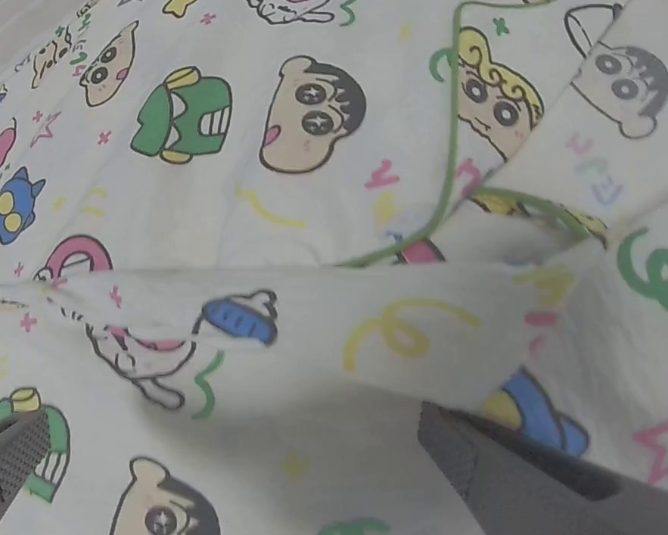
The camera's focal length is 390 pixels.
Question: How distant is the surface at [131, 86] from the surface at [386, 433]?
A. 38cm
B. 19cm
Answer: B

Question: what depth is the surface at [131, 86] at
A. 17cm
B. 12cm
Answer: A

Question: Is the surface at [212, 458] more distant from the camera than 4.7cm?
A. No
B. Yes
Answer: B

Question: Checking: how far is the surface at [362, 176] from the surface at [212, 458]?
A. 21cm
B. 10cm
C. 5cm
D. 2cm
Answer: B

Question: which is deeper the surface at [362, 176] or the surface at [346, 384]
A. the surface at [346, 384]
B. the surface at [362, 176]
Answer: B

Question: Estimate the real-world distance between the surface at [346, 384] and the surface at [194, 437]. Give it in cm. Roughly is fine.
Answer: 5cm

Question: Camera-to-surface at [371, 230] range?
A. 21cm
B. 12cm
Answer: B

